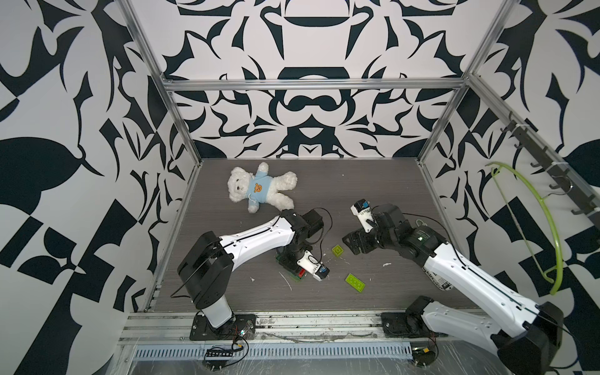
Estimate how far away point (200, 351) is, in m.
0.714
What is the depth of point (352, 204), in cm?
71.5
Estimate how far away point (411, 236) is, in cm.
55.0
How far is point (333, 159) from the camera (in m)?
1.264
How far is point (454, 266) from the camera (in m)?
0.483
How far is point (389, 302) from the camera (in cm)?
81.2
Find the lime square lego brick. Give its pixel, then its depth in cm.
(337, 250), 90.2 cm
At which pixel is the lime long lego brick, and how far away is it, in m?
(353, 281), 0.842 m
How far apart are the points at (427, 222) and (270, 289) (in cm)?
69.0
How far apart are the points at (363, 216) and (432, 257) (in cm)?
22.9
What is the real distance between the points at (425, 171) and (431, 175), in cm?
3.8
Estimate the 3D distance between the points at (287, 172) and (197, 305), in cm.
63.4
